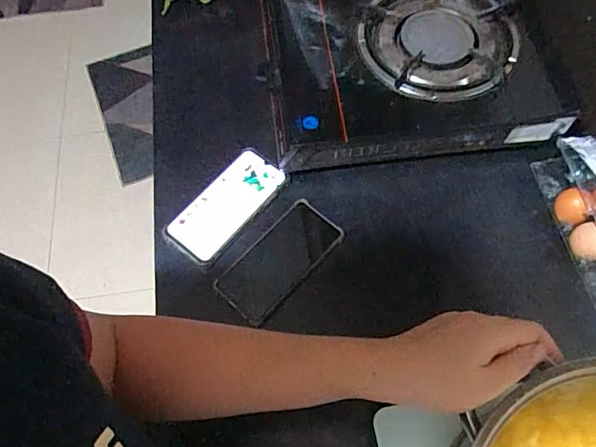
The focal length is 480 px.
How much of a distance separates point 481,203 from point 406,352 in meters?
0.346

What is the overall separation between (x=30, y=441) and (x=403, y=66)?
0.546 metres

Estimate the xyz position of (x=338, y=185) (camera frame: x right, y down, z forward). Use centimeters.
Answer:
(5.5, -5.1, 64.6)

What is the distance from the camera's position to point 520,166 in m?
0.623

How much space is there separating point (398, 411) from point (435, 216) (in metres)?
0.267

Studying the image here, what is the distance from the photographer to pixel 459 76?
60.0 cm

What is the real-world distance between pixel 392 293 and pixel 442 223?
113 mm

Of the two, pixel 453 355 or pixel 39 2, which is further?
pixel 39 2

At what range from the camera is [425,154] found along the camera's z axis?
630mm

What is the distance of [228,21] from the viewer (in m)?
0.796

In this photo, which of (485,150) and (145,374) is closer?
(145,374)

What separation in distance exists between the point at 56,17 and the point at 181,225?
1.891 metres

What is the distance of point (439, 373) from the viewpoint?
1.067 feet

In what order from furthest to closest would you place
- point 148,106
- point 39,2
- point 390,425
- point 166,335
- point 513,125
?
1. point 39,2
2. point 148,106
3. point 513,125
4. point 390,425
5. point 166,335

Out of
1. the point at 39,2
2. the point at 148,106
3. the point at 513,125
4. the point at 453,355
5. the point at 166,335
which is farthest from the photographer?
the point at 39,2

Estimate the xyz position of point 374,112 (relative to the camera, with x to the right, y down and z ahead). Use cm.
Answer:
(9.3, -13.6, 58.7)

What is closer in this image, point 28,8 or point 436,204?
point 436,204

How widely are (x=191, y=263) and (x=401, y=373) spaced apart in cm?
33.5

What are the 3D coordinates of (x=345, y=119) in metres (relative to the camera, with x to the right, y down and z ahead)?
(0.057, -0.125, 0.578)

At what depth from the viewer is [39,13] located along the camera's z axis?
2032mm

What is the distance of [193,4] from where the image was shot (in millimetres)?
815

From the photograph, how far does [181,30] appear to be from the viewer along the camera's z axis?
2.658 feet

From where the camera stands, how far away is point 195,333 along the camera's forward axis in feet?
1.253
